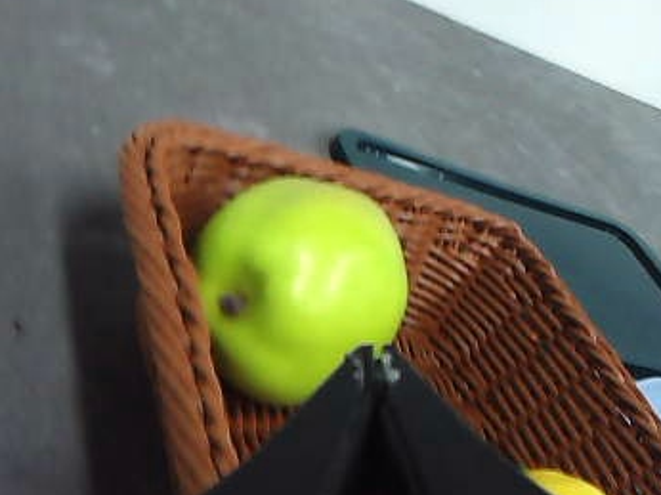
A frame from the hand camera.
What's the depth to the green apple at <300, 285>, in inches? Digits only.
9.9

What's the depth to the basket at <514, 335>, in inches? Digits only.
14.4

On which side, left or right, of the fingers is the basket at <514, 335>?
right

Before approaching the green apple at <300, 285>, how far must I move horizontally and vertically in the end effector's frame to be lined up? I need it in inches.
left: 0.9 and down: 1.6

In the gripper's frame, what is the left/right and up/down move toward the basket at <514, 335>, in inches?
right: 2.3 and down: 4.3

